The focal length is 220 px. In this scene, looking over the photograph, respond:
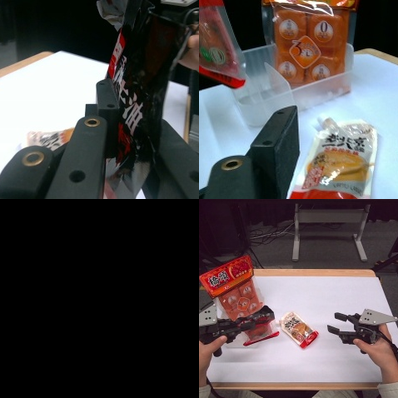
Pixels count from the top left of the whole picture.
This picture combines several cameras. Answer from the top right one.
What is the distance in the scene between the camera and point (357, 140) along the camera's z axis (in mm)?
310

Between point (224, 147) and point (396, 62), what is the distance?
0.472 meters

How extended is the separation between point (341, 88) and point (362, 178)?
213mm

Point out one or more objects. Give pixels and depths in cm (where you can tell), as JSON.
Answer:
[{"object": "clear divided bin", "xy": [272, 94]}, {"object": "pouch", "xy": [340, 167], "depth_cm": 25.4}]

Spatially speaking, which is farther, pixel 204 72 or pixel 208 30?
pixel 204 72

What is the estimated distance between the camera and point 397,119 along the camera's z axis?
0.344 meters

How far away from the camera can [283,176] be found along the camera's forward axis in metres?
0.078

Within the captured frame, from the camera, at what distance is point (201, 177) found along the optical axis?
30.7cm

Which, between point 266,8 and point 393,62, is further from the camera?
point 393,62

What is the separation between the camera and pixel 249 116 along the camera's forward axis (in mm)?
368

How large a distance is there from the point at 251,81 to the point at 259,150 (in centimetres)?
41.8

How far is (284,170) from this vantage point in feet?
0.262

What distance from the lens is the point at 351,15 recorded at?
39.8 centimetres

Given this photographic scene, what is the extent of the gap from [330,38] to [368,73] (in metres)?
0.150

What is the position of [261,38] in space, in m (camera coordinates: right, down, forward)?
(-0.199, -0.341, 1.287)

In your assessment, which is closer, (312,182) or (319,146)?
(312,182)

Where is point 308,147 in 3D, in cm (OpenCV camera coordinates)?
(1.5, 7.0, 32.3)

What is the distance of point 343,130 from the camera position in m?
0.329
